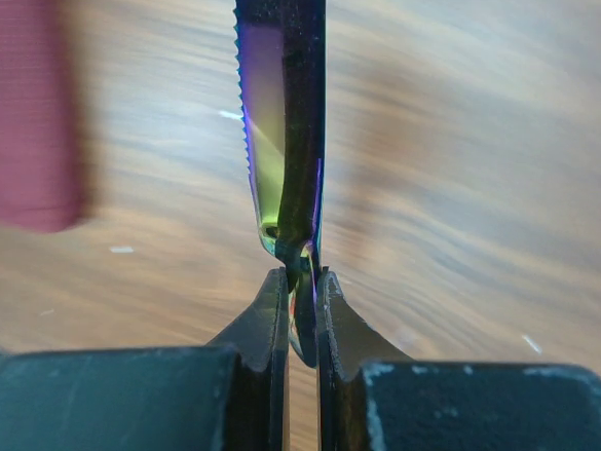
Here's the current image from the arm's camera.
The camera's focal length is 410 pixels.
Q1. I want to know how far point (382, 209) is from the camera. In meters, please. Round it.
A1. 0.25 meters from the camera.

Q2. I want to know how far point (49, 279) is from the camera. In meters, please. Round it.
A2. 0.33 meters from the camera.

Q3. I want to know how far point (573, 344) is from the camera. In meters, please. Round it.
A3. 0.25 meters from the camera.

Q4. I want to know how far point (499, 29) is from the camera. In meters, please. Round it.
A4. 0.20 meters from the camera.

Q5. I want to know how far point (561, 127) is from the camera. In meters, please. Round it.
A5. 0.21 meters from the camera.

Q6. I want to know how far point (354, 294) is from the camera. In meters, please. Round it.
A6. 0.27 meters from the camera.

